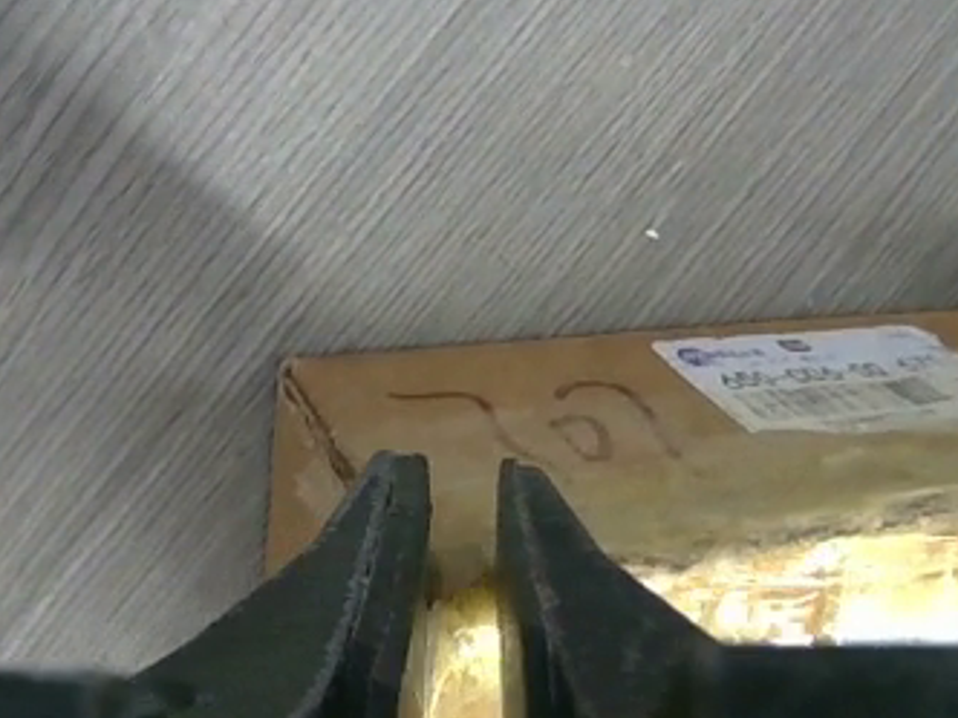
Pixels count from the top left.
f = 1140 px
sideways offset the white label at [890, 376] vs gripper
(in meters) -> Compared with the fingertips, the white label at [890, 376] sits off to the side by 0.086 m to the right.
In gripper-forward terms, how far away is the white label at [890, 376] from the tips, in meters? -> The forward distance from the fingertips along the gripper's axis to the white label at [890, 376] is 0.058 m.
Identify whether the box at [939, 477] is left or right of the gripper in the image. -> The box at [939, 477] lies to the gripper's right.
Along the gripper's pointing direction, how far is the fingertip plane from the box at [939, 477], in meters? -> The approach-axis offset between the TCP and the box at [939, 477] is 0.022 m.
